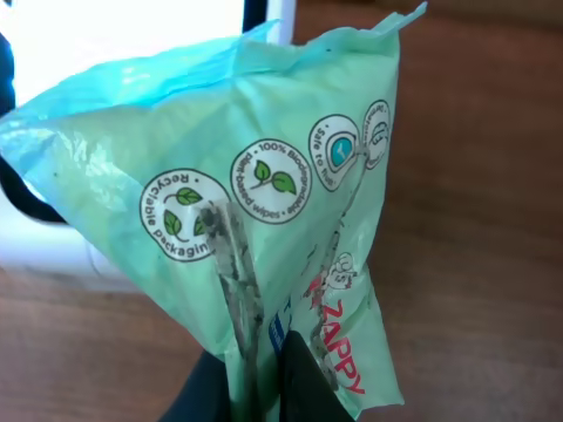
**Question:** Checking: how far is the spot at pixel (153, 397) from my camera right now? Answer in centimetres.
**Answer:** 16 centimetres

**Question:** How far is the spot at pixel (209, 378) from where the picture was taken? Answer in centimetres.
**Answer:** 7 centimetres

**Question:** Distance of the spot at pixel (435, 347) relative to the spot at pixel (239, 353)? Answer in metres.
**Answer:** 0.14 metres

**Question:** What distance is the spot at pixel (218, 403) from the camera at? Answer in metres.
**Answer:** 0.06 metres

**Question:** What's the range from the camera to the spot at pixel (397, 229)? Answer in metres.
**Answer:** 0.19 metres

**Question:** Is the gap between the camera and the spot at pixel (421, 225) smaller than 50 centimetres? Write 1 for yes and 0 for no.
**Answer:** 1

